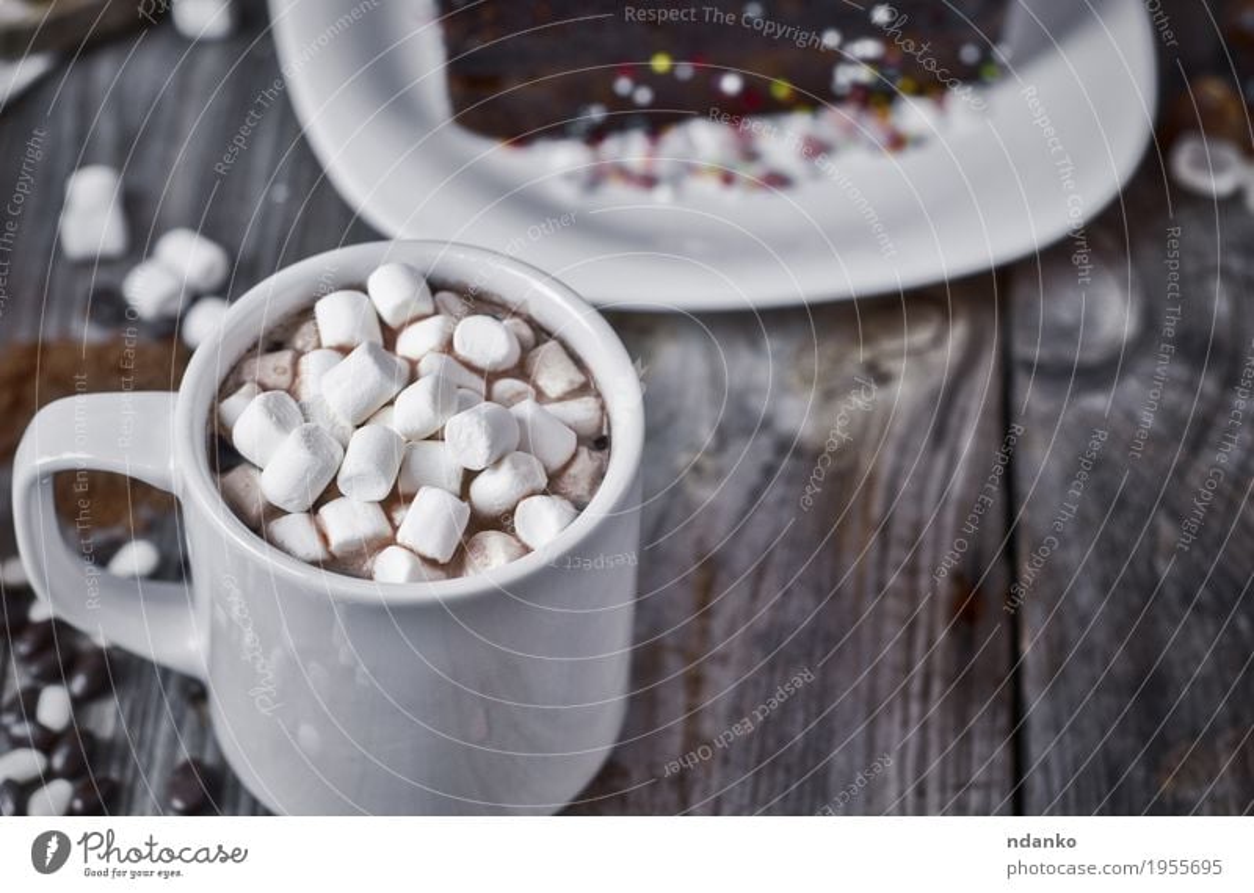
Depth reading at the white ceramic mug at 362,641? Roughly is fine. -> 40 cm.
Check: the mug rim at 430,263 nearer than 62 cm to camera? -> Yep.
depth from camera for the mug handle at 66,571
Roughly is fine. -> 44 cm.
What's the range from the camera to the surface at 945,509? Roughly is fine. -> 51 cm.
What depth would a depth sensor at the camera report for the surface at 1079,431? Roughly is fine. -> 52 cm.
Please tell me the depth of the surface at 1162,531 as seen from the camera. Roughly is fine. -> 51 cm.
